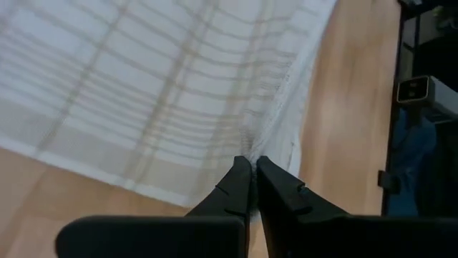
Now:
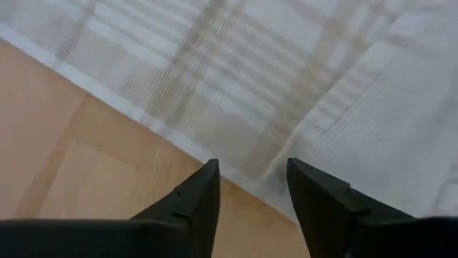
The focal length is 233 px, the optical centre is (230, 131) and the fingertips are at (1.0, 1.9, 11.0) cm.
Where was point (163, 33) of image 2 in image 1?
[130, 125]
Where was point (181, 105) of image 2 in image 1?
[145, 167]
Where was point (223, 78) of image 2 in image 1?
[171, 147]
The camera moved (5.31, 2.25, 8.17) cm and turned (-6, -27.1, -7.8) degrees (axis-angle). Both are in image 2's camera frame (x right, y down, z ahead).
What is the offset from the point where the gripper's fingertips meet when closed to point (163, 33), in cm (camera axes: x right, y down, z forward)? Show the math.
Same point in image 1: (130, 125)
Lens distortion: small
Without the rotation = (130, 125) rotated by (6, 27.1, 7.8) degrees = (248, 96)
Shift in x = 248 − 163 = 85 px
Pixels from centre = 248 − 230 = 18 px
Depth = (focal length × move right − pixels from centre × move ahead) / shift = (233 × 5.31 − 18 × 8.17) / 85 = (1237.23 − 147.06) / 85 = 1090.17 / 85 = 12.8 cm
Right of the camera = (x − centre x) × depth / focal length = (163 − 230) × 12.8 / 233 = -3.7 cm
Down from the camera = (y − centre y) × depth / focal length = (33 − 131) × 12.8 / 233 = -5.4 cm
From the fingertips = (right, down, depth) − fingertips = (-3.7, -5.4, 12.8) − (1.0, 1.9, 11.0) = (-4.7, -7.3, 1.8) cm
Would closing now pinch that exact spot? no
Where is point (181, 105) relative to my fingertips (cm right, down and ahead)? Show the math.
Same point in image 1: (145, 167)
Lens distortion: small
Without the rotation = (145, 167) rotated by (6, 27.1, 7.8) degrees = (257, 137)
Shift in x = 257 − 181 = 76 px
Pixels from centre = 257 − 230 = 27 px
Depth = (focal length × move right − pixels from centre × move ahead) / shift = (233 × 5.31 − 27 × 8.17) / 76 = (1237.23 − 220.59) / 76 = 1016.64 / 76 = 13.4 cm
Right of the camera = (x − centre x) × depth / focal length = (181 − 230) × 13.4 / 233 = -2.8 cm
Down from the camera = (y − centre y) × depth / focal length = (105 − 131) × 13.4 / 233 = -1.5 cm
From the fingertips = (right, down, depth) − fingertips = (-2.8, -1.5, 13.4) − (1.0, 1.9, 11.0) = (-3.8, -3.4, 2.4) cm
Would closing now pinch that exact spot? no
